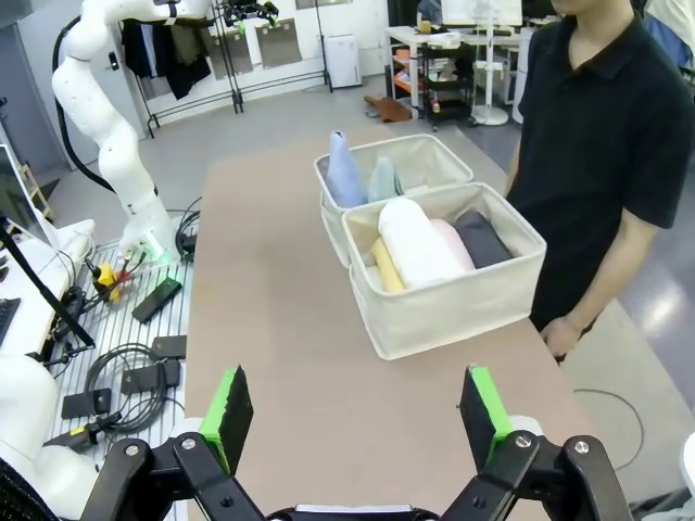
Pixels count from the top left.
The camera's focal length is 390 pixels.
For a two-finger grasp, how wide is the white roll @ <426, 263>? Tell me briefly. The estimated width of the white roll @ <426, 263> is 0.081 meters.
